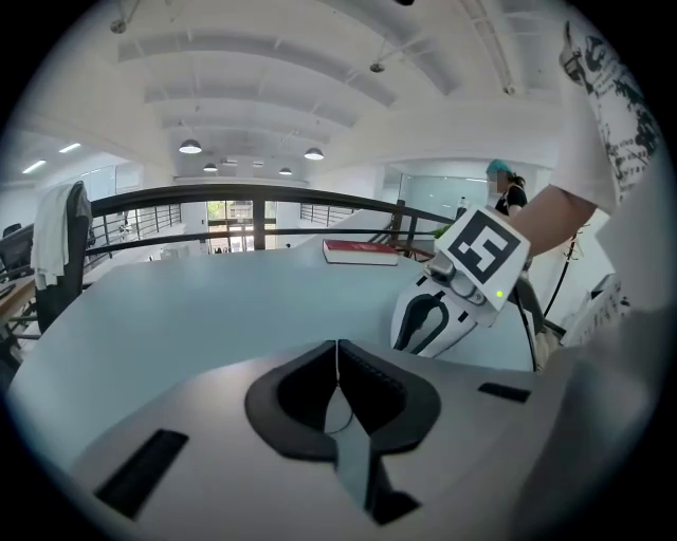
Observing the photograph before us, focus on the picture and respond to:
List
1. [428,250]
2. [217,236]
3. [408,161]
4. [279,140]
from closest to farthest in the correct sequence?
[217,236], [428,250], [408,161], [279,140]

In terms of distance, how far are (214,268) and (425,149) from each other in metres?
4.172

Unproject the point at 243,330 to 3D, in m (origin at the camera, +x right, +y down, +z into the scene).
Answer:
(-0.150, 0.107, 0.225)

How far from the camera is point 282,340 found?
0.721 feet

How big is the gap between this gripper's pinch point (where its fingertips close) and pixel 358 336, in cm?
15.2

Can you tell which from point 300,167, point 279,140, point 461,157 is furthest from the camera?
point 300,167

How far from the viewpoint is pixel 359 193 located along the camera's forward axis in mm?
4867

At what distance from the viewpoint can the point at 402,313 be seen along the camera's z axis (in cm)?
20.1

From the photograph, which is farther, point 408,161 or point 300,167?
point 300,167

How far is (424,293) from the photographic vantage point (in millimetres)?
187

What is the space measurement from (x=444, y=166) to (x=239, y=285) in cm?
517.4

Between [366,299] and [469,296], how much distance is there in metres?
0.235

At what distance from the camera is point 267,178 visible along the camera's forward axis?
235.77 inches

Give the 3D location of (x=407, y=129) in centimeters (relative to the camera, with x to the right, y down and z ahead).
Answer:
(170.2, -325.4, 297.1)

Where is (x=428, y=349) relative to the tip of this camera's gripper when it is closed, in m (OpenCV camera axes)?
(0.102, 0.049, 0.052)

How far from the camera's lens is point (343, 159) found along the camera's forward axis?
496.6 centimetres

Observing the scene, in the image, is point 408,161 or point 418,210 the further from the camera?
point 408,161

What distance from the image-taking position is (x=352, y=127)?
4308 millimetres

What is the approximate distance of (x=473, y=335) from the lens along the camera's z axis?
249 mm

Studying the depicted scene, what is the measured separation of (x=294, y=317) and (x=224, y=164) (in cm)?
730.1

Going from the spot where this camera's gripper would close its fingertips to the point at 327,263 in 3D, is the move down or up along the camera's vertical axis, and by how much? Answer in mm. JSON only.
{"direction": "up", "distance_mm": 55}

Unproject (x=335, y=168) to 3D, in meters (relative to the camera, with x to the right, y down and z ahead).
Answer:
(-0.047, -3.558, 5.406)

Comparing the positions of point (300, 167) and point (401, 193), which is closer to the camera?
point (401, 193)

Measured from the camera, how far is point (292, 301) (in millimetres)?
320

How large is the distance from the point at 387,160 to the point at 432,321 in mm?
4548

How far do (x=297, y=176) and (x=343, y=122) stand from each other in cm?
327.4

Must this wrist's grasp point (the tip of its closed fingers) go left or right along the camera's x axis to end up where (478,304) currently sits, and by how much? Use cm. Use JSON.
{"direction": "right", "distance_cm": 14.3}
